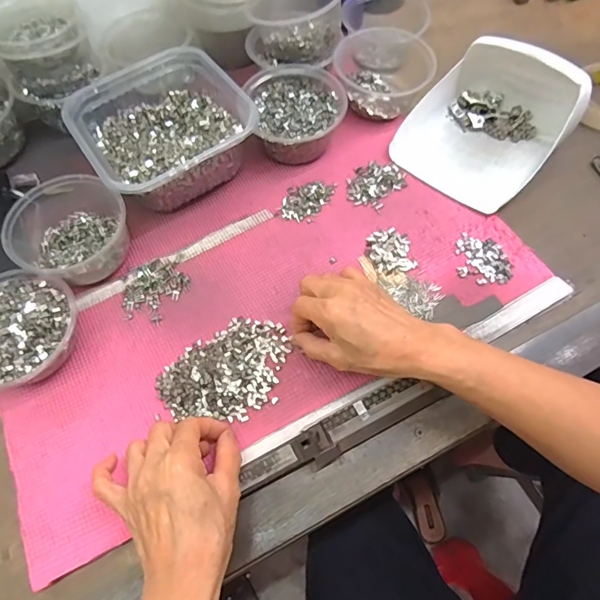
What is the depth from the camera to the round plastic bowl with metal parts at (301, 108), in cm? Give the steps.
Edges: (245, 92), (346, 92)
True span across the line of sight ≈ 11.8 cm
Span in the image = 346 − 245 = 101 px
Focal length ≈ 440 px
Depth = focal length × true span ÷ span in the image = 440 × 11.8 ÷ 101 = 51.4 cm
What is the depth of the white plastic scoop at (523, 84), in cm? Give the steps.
Edges: (550, 51), (433, 188)
True span across the line of sight ≈ 19.9 cm
Span in the image = √((550 − 433)² + (188 − 51)²) = 180 px
Depth = focal length × true span ÷ span in the image = 440 × 19.9 ÷ 180 = 48.6 cm
